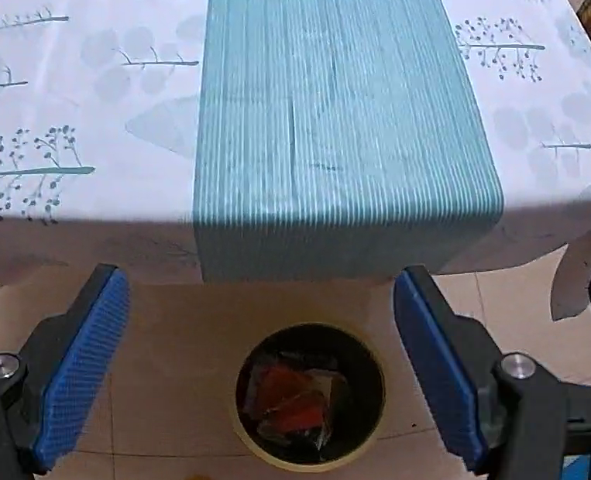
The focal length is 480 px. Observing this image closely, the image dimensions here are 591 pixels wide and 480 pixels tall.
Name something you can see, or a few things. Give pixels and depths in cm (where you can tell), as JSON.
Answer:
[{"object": "round bin", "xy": [311, 457]}, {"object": "table", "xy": [91, 58], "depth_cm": 36.2}, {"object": "trash", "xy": [296, 395], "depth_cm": 80.6}]

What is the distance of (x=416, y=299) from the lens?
11.0cm

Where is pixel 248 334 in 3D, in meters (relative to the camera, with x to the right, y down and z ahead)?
(-0.096, 0.199, 0.984)

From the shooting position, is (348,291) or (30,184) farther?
(348,291)

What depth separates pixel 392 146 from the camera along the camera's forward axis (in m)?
0.358

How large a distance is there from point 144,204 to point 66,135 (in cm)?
9.2

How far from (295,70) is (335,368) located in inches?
23.06

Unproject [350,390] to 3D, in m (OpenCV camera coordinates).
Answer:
(0.098, 0.270, 0.817)

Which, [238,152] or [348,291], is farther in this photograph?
[348,291]

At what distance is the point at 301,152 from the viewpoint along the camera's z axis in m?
0.349

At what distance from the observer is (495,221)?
1.192 ft

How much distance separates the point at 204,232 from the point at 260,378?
1.788ft

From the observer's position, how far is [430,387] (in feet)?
0.329

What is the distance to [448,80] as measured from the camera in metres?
0.391

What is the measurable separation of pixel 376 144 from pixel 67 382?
1.020 ft

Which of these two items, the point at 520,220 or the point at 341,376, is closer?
the point at 520,220

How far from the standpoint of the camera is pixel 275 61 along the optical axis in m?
0.377

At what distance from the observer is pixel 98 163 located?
12.96 inches
